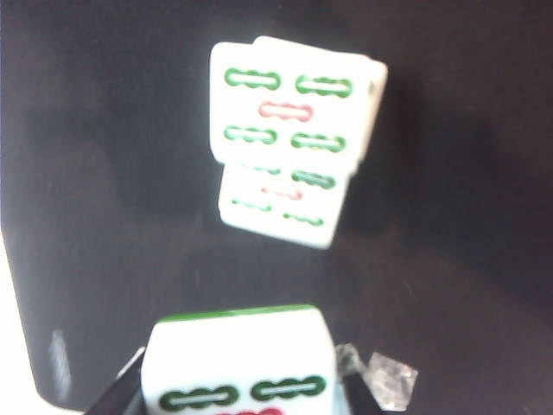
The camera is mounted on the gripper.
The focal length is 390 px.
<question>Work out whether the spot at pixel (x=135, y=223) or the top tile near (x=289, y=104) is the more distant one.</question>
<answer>The spot at pixel (x=135, y=223)</answer>
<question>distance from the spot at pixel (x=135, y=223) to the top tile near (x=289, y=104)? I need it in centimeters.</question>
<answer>About 10.5 centimeters</answer>
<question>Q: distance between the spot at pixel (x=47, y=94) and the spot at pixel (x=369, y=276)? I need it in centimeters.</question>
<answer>About 16.0 centimeters</answer>
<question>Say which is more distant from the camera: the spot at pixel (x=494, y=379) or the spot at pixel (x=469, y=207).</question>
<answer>The spot at pixel (x=494, y=379)</answer>
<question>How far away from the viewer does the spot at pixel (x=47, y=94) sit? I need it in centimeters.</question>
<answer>About 16.8 centimeters</answer>
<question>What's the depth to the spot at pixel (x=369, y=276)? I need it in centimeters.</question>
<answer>About 17.7 centimeters</answer>
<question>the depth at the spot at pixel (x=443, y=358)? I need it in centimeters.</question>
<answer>About 18.6 centimeters</answer>
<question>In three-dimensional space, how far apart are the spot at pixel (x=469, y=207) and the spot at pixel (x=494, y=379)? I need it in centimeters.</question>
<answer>About 8.8 centimeters</answer>
